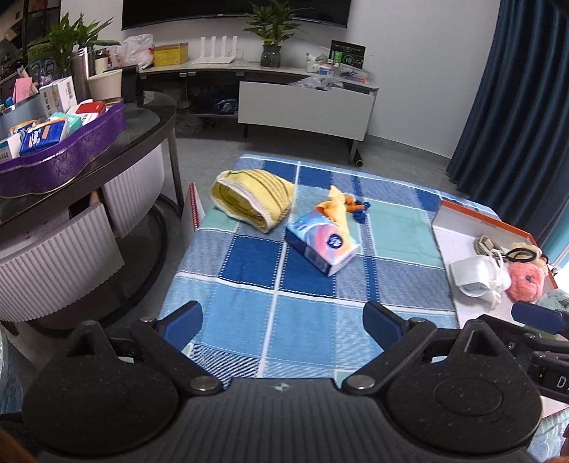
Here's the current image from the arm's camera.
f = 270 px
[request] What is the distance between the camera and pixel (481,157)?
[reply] Around 109.5 cm
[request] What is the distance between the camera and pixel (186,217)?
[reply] Around 80.1 cm
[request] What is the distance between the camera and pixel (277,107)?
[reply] Around 103.7 cm
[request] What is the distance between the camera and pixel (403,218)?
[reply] Around 37.3 cm
